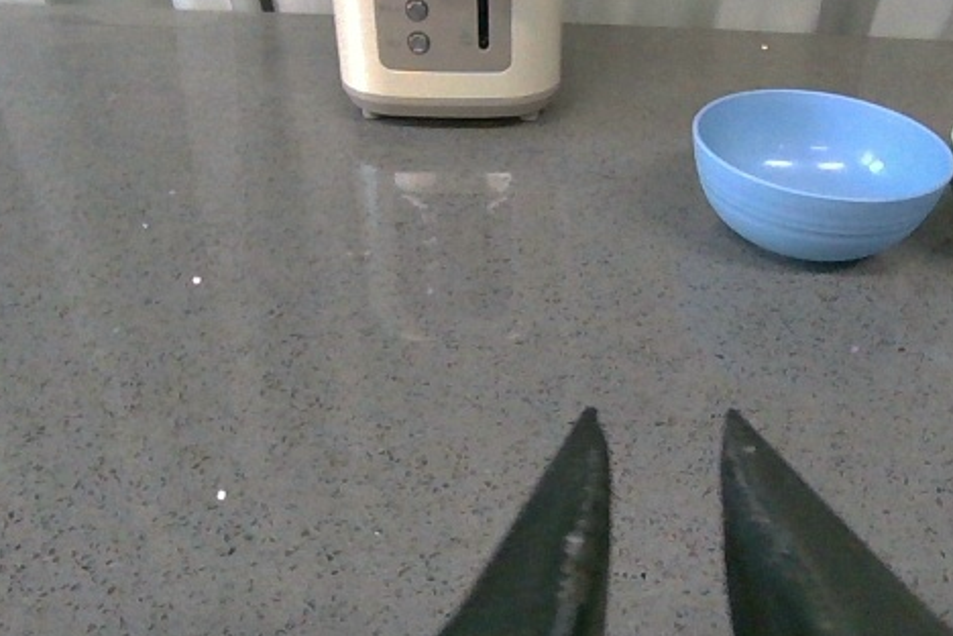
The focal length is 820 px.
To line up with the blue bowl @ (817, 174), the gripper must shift right.
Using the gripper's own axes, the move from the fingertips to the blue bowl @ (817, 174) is 13.7 cm to the right, 12.6 cm down and 37.2 cm forward.
